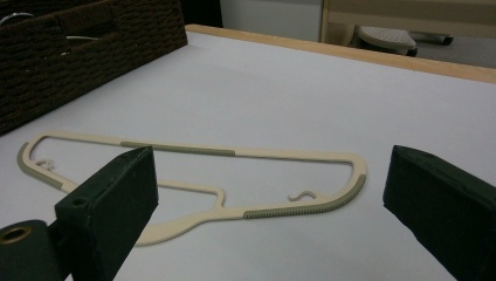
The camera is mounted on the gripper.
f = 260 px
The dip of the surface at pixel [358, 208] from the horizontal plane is 0 degrees.
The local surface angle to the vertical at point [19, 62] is 2 degrees.
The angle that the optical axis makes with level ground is 41 degrees.
